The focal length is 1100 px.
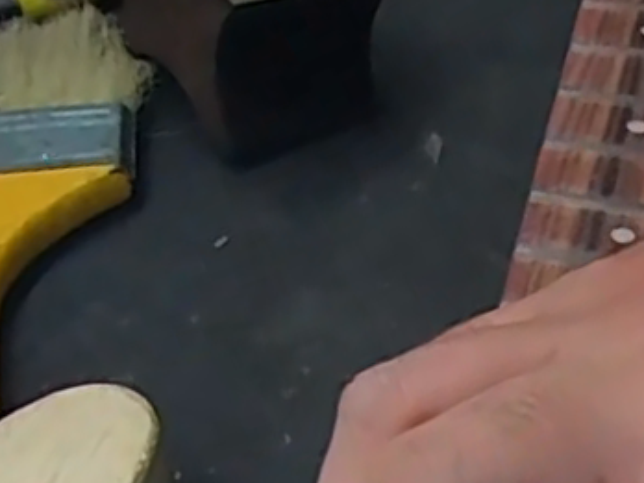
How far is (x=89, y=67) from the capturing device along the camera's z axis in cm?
38.6

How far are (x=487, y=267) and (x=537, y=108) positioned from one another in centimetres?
9.2

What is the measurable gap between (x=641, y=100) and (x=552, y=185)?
1.98 inches

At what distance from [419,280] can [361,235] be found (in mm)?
28

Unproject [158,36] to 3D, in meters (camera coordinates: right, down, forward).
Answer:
(-0.059, -0.074, 0.389)

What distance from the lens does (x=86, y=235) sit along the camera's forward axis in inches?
13.73

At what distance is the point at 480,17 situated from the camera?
1.459 ft

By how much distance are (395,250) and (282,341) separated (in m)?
0.050

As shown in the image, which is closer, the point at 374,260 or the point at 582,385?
the point at 582,385

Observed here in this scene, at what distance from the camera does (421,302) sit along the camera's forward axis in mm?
325

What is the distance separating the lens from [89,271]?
0.338 metres

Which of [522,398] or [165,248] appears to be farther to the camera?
[165,248]

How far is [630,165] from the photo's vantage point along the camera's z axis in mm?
304

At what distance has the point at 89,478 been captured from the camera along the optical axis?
240 millimetres

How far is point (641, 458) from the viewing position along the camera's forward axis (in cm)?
17.8

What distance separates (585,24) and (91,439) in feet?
0.700

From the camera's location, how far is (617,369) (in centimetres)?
18.8

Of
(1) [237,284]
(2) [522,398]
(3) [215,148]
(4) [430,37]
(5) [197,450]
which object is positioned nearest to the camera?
(2) [522,398]

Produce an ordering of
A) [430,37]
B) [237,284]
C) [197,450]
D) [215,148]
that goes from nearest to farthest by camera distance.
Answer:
[197,450]
[237,284]
[215,148]
[430,37]

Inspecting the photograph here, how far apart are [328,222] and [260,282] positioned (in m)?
0.036

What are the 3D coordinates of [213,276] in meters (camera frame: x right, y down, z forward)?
(-0.033, 0.011, 0.336)

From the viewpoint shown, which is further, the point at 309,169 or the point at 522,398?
the point at 309,169

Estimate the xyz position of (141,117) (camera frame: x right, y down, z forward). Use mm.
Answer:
(-63, -43, 381)
